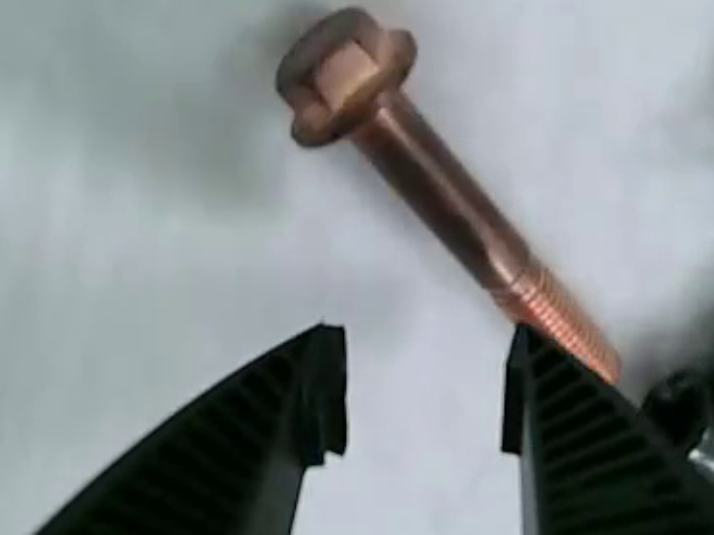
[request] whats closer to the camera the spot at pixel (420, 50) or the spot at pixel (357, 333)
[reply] spot at pixel (420, 50)
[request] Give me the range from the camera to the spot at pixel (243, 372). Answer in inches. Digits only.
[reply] 4.7
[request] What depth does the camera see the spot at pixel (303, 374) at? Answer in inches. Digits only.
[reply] 4.7
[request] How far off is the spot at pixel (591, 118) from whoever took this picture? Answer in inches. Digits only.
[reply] 4.9
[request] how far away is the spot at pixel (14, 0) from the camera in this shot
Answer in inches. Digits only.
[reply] 4.8
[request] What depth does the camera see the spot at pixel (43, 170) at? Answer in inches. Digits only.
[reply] 5.3
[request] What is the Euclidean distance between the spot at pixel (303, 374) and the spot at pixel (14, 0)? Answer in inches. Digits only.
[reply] 2.6
